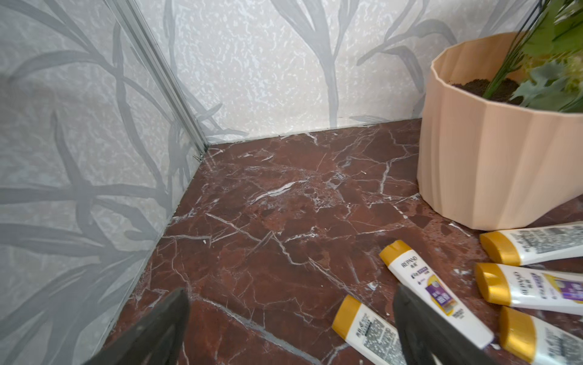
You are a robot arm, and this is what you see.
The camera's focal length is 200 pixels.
Counting only the direction the gripper points, the toothpaste tube located at 511,285 is ahead of the jaw tips by 8.9cm.
The toothpaste tube located at 511,285 is positioned to the gripper's right.
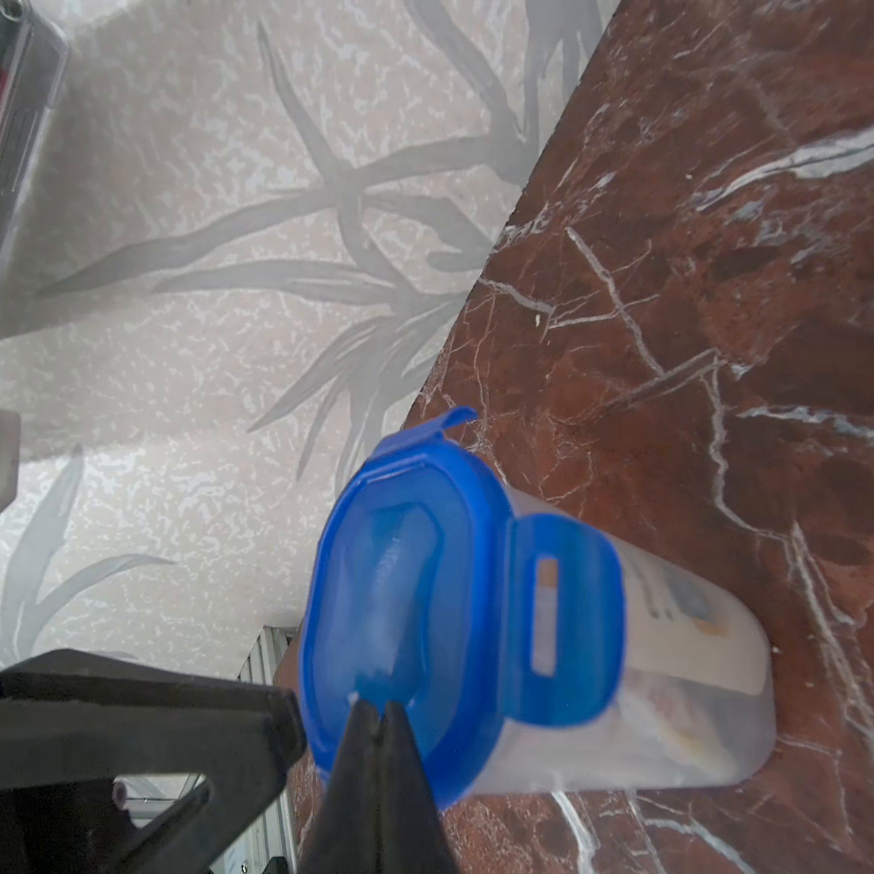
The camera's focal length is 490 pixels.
Counting only the direction the gripper points, the blue lid located at 420,608 is ahead of the jaw tips by 2.7cm.
The blue lid located at 420,608 is positioned to the gripper's right.
